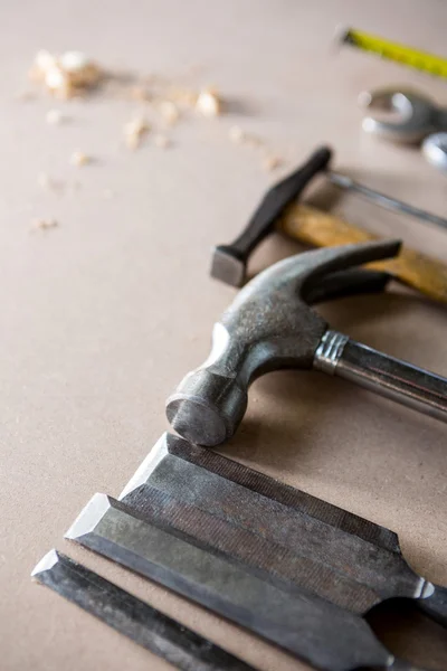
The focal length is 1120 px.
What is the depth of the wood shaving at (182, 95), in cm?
72.4
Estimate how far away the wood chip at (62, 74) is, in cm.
71.8
